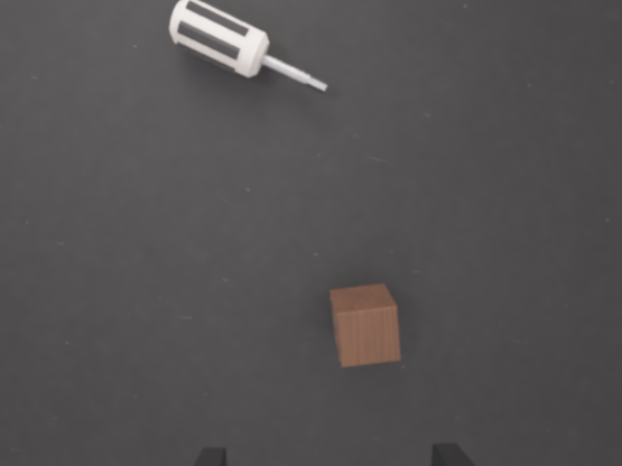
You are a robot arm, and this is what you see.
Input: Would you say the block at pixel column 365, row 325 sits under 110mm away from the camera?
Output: no
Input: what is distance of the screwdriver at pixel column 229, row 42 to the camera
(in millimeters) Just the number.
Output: 197
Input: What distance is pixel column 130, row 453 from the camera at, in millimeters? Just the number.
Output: 283
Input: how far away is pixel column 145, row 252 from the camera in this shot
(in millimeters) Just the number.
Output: 246
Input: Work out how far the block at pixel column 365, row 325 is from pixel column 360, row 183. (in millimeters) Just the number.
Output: 80
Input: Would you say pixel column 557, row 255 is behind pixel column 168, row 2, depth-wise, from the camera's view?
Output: yes
